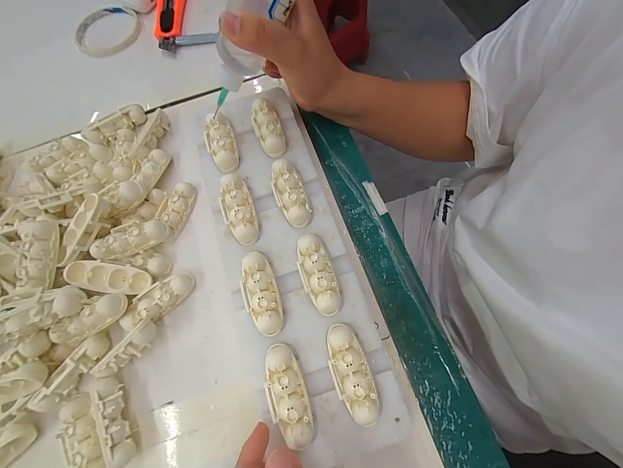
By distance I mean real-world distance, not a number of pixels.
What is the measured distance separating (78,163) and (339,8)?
4.987 feet

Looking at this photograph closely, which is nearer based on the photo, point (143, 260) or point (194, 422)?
point (194, 422)

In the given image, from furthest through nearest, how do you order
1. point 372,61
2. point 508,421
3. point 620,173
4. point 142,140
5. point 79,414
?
point 372,61 > point 508,421 > point 142,140 > point 79,414 > point 620,173

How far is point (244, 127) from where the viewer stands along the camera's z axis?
0.261m

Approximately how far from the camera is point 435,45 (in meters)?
1.352

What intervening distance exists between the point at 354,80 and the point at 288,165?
100mm

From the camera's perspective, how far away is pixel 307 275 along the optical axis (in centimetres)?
21.2

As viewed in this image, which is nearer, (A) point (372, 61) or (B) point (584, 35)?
(B) point (584, 35)

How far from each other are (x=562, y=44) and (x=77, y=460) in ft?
1.436

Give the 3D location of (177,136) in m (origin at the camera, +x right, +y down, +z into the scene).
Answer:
(-0.146, -0.106, 0.288)

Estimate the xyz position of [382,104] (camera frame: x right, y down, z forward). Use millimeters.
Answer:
(69, -126, 260)

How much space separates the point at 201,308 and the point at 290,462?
13.4 centimetres

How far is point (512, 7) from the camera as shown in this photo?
1.266 m

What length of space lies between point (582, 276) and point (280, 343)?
8.09 inches

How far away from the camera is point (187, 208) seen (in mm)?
257

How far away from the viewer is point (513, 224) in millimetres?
199

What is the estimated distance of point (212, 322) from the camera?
0.227 metres

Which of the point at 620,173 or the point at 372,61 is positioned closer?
the point at 620,173

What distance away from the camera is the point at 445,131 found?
11.63 inches

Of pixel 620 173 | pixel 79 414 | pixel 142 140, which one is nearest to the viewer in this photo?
pixel 620 173

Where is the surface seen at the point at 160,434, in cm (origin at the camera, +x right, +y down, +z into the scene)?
(-11.5, 15.3, 20.3)

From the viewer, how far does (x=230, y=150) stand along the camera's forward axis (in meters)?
0.240

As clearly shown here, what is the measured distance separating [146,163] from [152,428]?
227 mm
